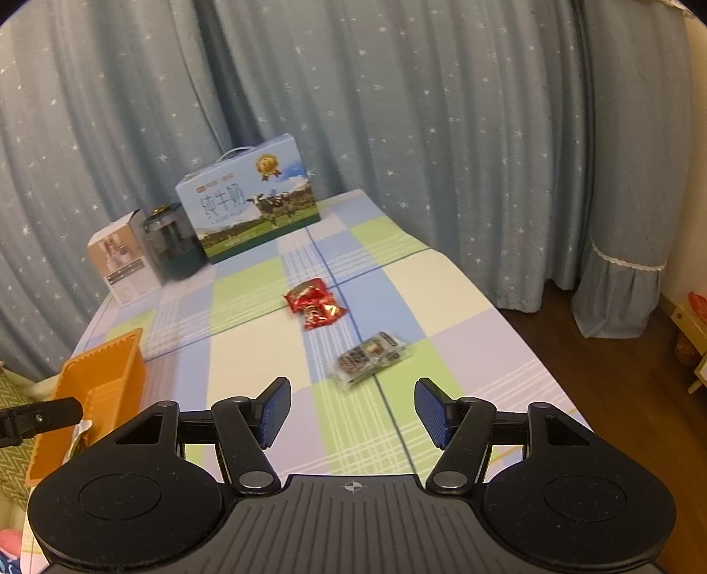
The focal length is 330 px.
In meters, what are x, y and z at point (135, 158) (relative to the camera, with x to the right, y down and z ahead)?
(-0.604, -0.409, 0.707)

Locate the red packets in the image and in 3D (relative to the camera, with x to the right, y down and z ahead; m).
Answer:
(315, 305), at (-0.054, -0.001, 0.474)

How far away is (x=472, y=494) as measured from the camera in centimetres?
5.4

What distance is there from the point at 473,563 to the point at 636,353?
155.0cm

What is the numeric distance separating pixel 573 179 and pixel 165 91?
4.511 feet

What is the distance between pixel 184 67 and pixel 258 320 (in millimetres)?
648

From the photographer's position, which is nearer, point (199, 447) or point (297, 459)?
point (297, 459)

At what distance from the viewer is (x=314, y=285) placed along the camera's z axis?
19.38 inches

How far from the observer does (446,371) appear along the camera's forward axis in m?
0.343

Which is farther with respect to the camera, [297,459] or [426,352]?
[426,352]

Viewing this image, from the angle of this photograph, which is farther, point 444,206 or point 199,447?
point 444,206

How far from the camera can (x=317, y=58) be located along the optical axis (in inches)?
26.49

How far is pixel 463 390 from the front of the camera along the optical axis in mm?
320

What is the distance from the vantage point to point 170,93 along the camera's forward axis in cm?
58.1

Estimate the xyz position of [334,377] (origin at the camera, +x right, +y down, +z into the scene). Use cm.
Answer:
(-2.2, 8.4, 38.0)

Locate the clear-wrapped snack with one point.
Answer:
(370, 360)

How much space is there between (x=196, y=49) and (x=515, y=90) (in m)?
0.926

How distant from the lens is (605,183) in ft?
2.779

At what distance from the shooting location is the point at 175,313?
586 millimetres
